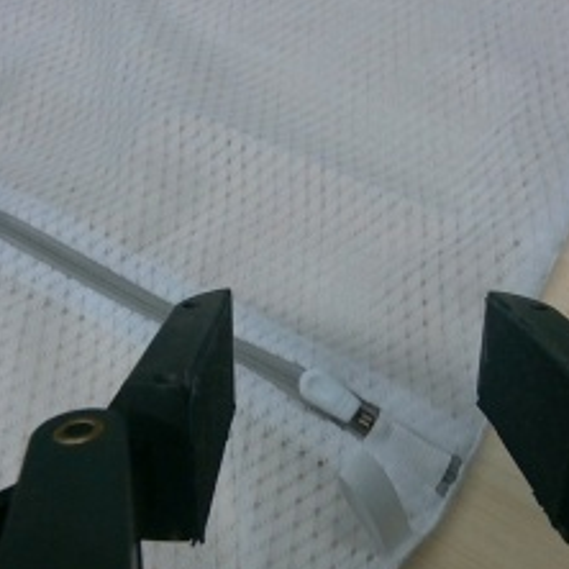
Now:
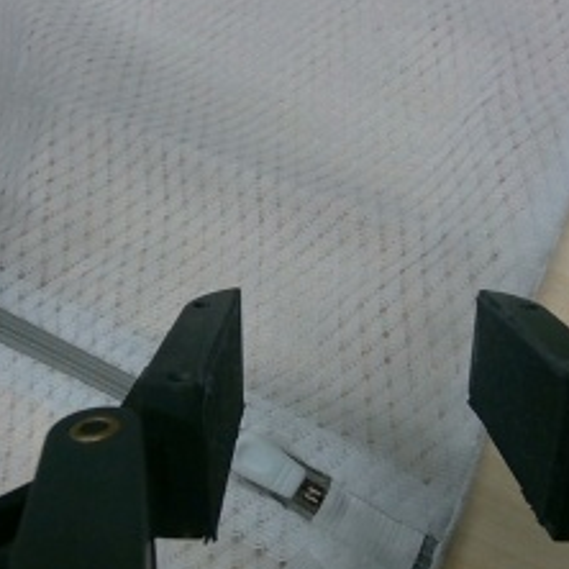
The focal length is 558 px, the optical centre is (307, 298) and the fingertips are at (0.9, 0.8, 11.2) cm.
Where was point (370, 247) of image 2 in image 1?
[413, 232]
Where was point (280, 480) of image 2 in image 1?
[340, 408]
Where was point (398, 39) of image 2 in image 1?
[441, 61]
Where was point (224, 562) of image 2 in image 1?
[292, 470]
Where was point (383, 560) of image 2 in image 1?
[419, 472]
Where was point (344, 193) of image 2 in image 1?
[393, 187]
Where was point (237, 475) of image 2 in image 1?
[303, 404]
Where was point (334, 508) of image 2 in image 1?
[381, 432]
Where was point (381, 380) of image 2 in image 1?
[419, 339]
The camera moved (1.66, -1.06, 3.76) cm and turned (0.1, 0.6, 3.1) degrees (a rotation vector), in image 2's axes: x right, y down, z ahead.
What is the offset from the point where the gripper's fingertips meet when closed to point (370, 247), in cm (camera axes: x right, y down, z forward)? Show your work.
Match in image 1: (413, 232)
Lens distortion: small
With the camera's turn undone = (413, 232) rotated by (-0.1, -0.6, -3.1) degrees = (403, 228)
Disparity in x = 403 - 370 = 33 px
Pixels from centre = 403 - 307 = 96 px
Depth = (focal length * move right - pixels from centre * move ahead) / disparity = (558 * 1.66 - 96 * 3.76) / 33 = (926.28 - 360.96) / 33 = 565.32 / 33 = 17.1 cm
Right of the camera = (x - centre x) * depth / focal length = (370 - 307) * 17.1 / 558 = 1.9 cm
Down from the camera = (y - centre y) * depth / focal length = (247 - 298) * 17.1 / 558 = -1.6 cm
From the fingertips = (right, down, depth) - fingertips = (1.9, -1.6, 17.1) - (0.9, 0.8, 11.2) = (1.0, -2.4, 5.9) cm
Between the fingers? no
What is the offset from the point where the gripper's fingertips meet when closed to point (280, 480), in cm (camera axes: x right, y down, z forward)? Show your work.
Match in image 1: (340, 408)
Lens distortion: small
With the camera's turn undone = (340, 408) rotated by (-0.1, -0.6, -3.1) degrees = (340, 407)
Disparity in y = 407 - 480 = -73 px
Pixels from centre = 407 - 298 = 109 px
Depth = (focal length * move down - pixels from centre * move ahead) / disparity = (558 * (-1.06) - 109 * 3.76) / (-73) = (-591.48 - 409.84) / (-73) = -1001.32 / (-73) = 13.7 cm
Right of the camera = (x - centre x) * depth / focal length = (280 - 307) * 13.7 / 558 = -0.7 cm
Down from the camera = (y - centre y) * depth / focal length = (480 - 298) * 13.7 / 558 = 4.5 cm
From the fingertips = (right, down, depth) - fingertips = (-0.7, 4.5, 13.7) - (0.9, 0.8, 11.2) = (-1.6, 3.7, 2.5) cm
Between the fingers? no
